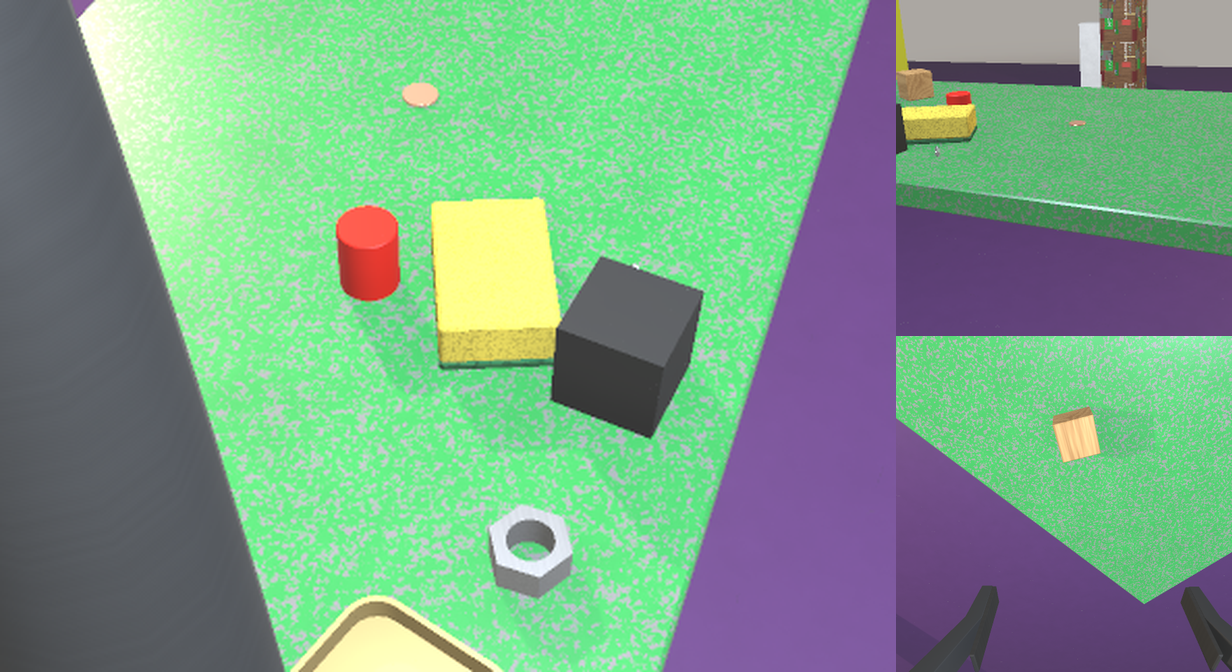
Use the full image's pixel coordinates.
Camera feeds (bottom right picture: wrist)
Operator: Would moving the gripper 100 mm in its pointing direction leave it still before the cube? Reply YES or NO.
Robot: YES
Operator: The cube, left or right of the fingertips, and how much? Give it in millimeters. Number only. Positive means right.
Robot: -2
Operator: How much up-down offset separates the cube from the TCP's approach line in the tool frame? Give it in millimeters. Number only. Positive means up.
Robot: +6
